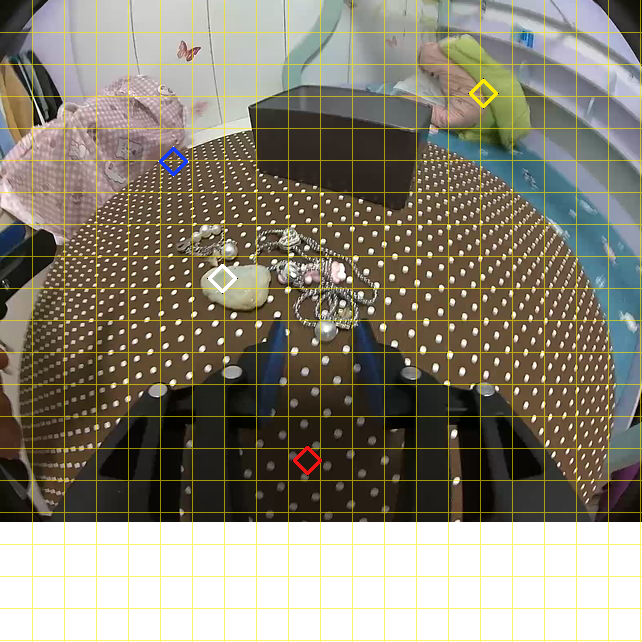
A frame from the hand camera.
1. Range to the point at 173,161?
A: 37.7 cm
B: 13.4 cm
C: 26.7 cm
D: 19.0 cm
C
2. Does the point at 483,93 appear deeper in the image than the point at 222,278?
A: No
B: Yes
B
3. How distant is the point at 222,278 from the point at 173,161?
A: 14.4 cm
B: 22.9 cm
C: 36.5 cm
B
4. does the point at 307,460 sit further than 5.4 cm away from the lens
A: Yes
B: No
A
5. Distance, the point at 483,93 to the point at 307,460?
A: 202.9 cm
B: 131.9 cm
B
